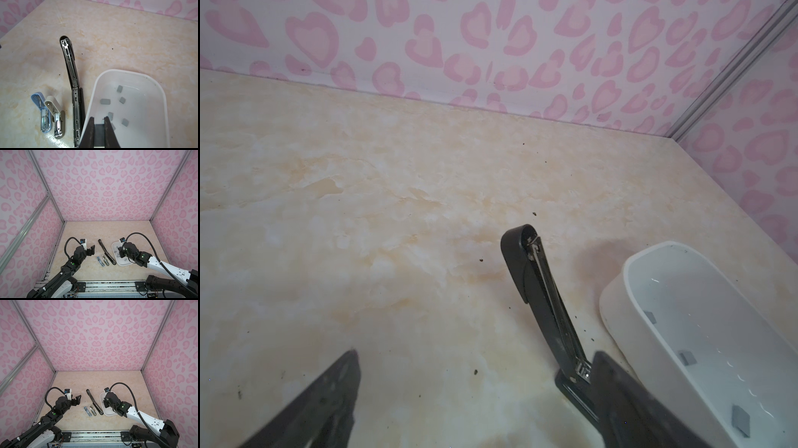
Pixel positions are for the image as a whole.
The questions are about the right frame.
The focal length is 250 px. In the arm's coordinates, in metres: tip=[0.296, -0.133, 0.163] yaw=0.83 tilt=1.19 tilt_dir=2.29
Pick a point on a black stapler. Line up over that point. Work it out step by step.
Black stapler: at (544, 292)
Going straight down, the gripper lands at: (419, 416)
Gap right in the picture ≈ 0.085 m
Gap up in the picture ≈ 0.073 m
Picture right, in the arm's axes = (cos(yaw), sin(yaw)) = (cos(0.83), sin(0.83)) = (0.675, 0.738)
Picture up, in the arm's axes = (-sin(yaw), cos(yaw)) = (-0.738, 0.675)
Move = gap right × picture right + gap up × picture up = 0.085 × (0.675, 0.738) + 0.073 × (-0.738, 0.675) = (0.004, 0.112) m
New position = tip + move = (0.296, -0.133) + (0.004, 0.112) = (0.300, -0.021) m
Distance to move = √(0.004² + 0.112²) = 0.112 m
Lined up before moving (within 0.02 m)? 0.112 ≥ 0.02, so no
